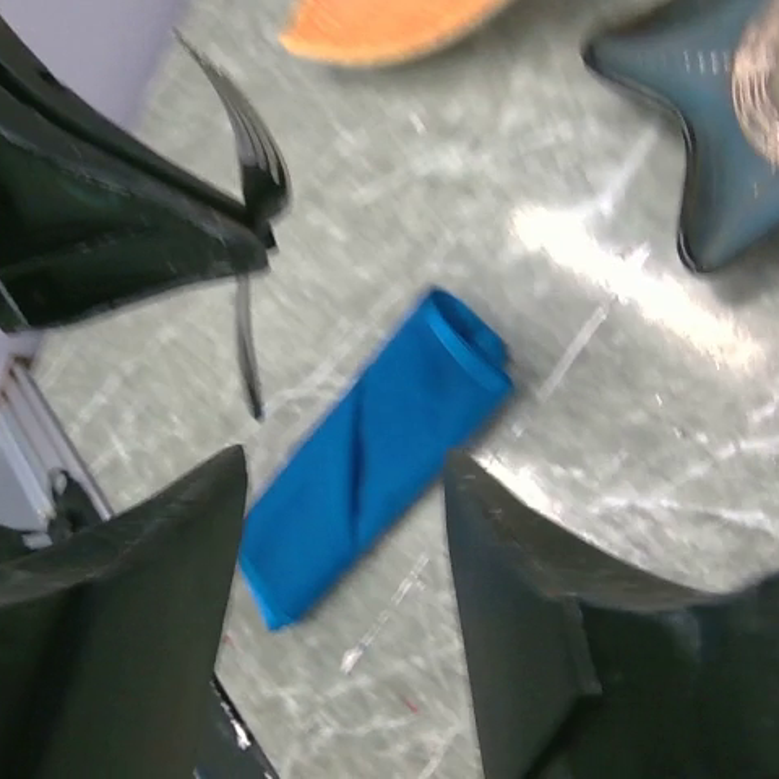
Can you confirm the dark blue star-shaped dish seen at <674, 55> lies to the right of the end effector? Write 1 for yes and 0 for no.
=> 1
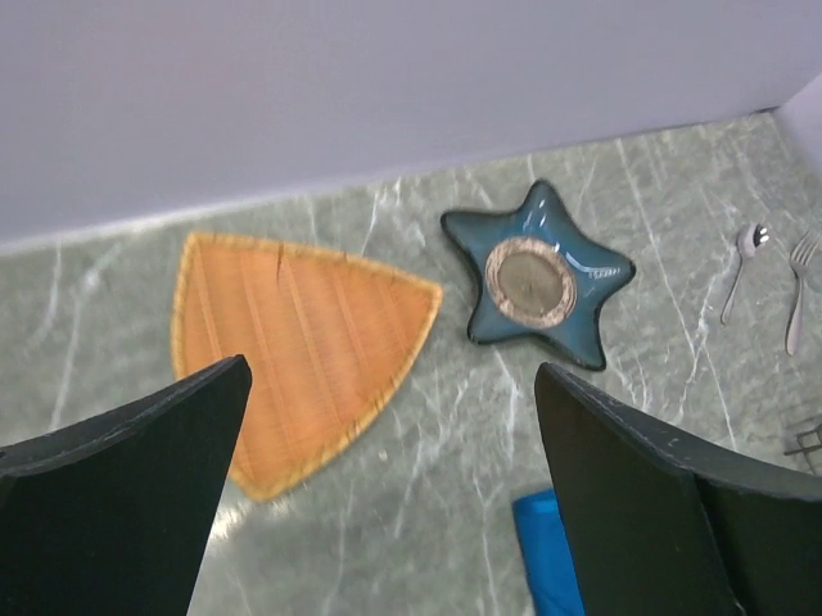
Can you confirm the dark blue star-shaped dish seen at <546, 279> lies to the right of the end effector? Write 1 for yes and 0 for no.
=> 1
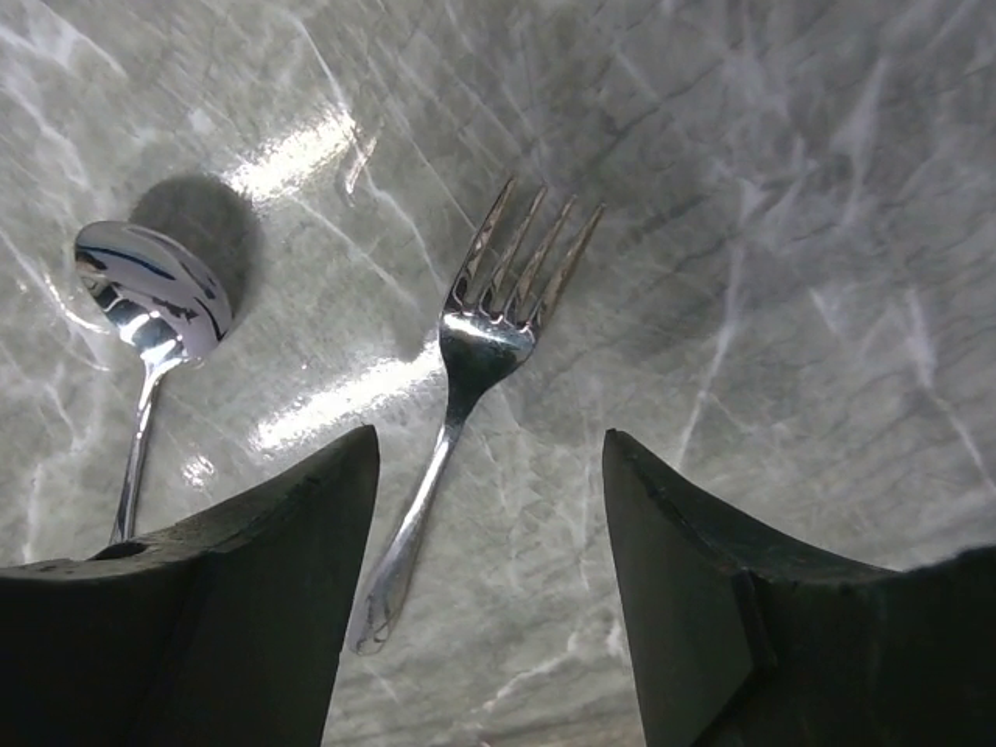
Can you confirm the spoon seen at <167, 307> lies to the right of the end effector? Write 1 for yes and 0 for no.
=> 0
